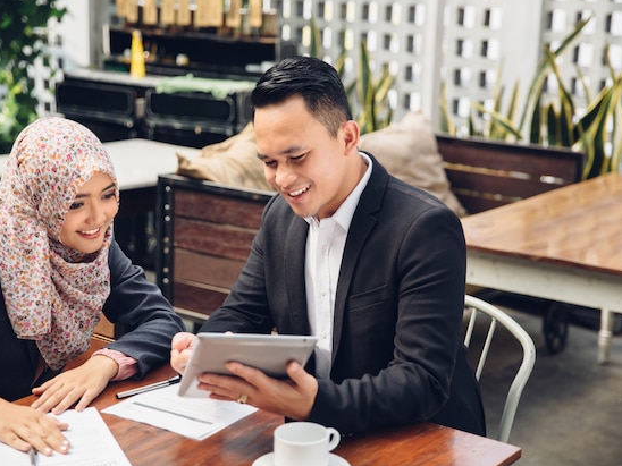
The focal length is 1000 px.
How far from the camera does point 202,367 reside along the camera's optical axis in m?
1.69

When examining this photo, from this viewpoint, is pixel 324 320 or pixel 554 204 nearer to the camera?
pixel 324 320

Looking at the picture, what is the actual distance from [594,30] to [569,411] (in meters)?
2.50

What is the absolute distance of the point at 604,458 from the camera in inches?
146

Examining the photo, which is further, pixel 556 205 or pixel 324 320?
pixel 556 205

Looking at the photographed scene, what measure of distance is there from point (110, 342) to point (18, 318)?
0.25 meters

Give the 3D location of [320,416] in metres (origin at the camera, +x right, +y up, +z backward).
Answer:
(0.02, -0.32, -1.77)

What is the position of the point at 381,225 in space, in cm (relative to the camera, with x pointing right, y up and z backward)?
(14, 2, -204)

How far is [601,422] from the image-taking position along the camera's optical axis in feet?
13.3

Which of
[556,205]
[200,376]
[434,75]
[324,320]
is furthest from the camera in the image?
[434,75]

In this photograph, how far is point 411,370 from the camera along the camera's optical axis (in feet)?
6.21

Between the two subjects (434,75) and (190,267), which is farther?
(434,75)

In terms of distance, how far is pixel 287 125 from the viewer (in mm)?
1924

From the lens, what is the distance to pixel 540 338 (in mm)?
5148

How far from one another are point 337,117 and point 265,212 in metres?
0.40

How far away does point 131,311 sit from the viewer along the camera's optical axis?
7.77 feet

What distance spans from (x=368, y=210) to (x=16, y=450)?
0.82 meters

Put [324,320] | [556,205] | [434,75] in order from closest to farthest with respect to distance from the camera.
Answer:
[324,320] → [556,205] → [434,75]

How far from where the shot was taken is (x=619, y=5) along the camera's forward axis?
5567mm

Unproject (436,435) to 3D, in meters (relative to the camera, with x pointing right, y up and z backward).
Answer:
(0.23, -0.37, -1.82)

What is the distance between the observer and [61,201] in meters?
2.14

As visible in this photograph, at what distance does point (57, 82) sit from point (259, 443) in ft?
18.0

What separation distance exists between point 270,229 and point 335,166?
311 mm
